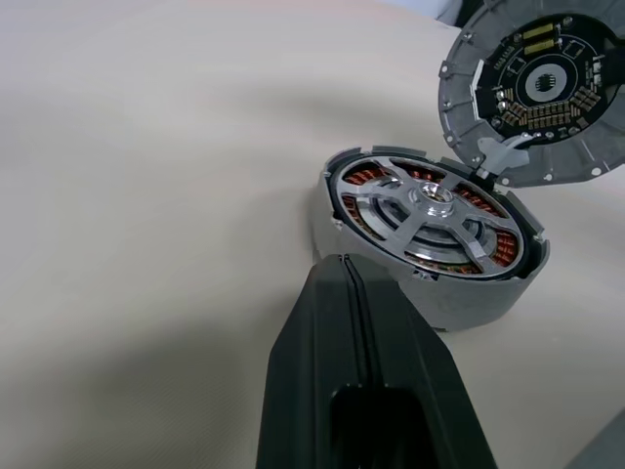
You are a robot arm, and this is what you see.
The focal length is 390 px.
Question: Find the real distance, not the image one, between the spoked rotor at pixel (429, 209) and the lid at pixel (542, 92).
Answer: 67 mm

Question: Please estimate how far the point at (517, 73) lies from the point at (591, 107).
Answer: 31 mm

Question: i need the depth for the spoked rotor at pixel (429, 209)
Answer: 152 mm

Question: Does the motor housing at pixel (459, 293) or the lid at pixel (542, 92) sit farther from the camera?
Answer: the lid

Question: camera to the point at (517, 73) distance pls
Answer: 157 mm

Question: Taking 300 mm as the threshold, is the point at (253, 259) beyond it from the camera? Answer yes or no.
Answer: no

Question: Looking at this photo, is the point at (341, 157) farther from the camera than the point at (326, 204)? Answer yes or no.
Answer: yes

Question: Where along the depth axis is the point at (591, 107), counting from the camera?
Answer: 143 mm

